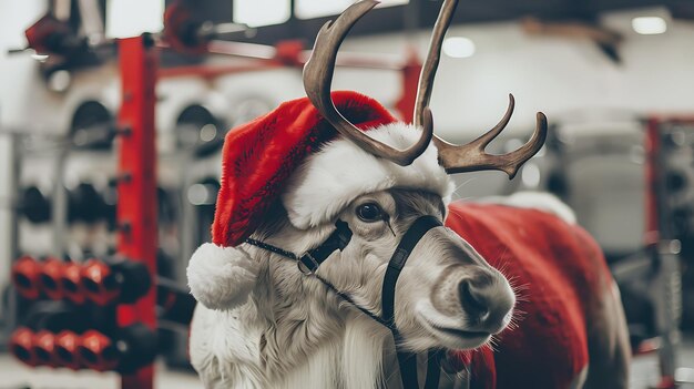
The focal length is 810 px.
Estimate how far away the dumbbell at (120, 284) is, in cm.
225.8
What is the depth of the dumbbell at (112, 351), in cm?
230.9
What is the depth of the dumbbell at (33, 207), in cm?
460.5
